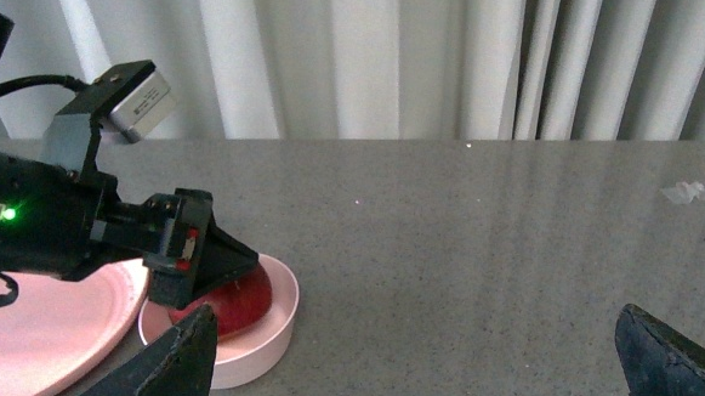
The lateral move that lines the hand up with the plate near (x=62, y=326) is 28 centimetres left.
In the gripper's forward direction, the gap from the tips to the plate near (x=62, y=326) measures 23 centimetres.
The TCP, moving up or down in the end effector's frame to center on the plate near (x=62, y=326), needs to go 22 centimetres down.
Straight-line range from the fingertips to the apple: 29 centimetres.
